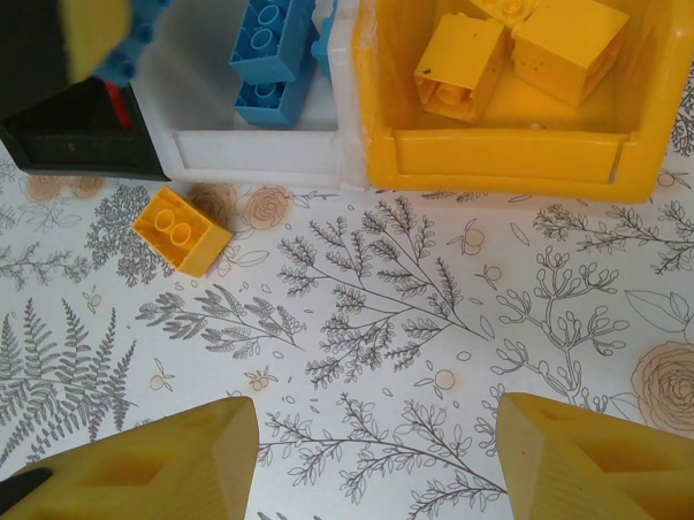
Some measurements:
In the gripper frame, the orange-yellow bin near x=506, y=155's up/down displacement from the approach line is 2.7 cm up.
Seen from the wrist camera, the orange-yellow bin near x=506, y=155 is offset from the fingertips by 5.6 cm to the right.
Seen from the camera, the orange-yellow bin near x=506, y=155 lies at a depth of 18.7 cm.
